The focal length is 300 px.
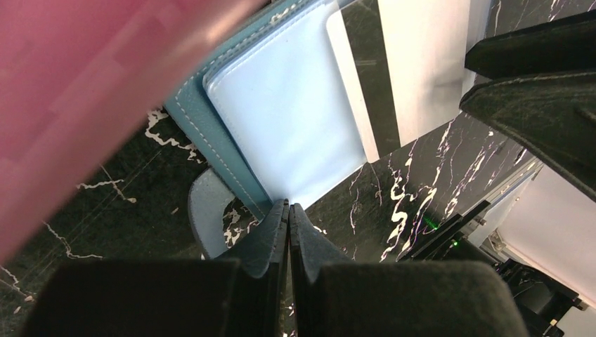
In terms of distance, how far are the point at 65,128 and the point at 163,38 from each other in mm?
35

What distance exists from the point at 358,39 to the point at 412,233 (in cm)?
26.9

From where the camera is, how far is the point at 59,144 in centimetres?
8.2

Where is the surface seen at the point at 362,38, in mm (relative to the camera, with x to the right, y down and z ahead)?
(25, -47, 107)

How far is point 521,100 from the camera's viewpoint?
11.3cm

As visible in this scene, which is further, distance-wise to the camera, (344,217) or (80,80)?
(344,217)

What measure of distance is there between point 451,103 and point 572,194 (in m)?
0.570

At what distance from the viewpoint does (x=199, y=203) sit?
120 mm

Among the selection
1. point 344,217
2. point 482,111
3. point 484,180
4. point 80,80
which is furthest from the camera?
point 484,180

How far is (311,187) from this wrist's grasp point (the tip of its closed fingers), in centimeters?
1.5

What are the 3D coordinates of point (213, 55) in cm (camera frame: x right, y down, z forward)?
(-2.3, -3.4, 8.9)

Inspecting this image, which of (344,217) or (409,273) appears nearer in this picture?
(409,273)

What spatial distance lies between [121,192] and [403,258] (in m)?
0.335

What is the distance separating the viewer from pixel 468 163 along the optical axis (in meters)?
0.308

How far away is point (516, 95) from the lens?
113 mm

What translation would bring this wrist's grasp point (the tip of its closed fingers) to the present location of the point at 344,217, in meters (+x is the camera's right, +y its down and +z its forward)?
(0.038, 0.014, 0.060)

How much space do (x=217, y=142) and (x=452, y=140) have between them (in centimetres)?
21.2

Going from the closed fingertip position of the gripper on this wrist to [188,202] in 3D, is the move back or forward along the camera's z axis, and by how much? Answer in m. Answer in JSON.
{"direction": "back", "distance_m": 0.029}

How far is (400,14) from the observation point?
109 mm

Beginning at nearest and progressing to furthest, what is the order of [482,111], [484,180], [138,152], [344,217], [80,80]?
1. [80,80]
2. [138,152]
3. [482,111]
4. [344,217]
5. [484,180]

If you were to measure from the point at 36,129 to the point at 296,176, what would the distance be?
0.303 feet

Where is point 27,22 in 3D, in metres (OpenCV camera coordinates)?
(-0.056, -0.032, 0.064)

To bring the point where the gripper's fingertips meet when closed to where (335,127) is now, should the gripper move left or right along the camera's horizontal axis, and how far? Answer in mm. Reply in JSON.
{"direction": "right", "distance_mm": 21}

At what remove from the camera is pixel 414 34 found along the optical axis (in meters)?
0.117

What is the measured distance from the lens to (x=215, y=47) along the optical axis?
0.291ft

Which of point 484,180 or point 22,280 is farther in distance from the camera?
point 484,180

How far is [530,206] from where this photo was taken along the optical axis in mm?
614
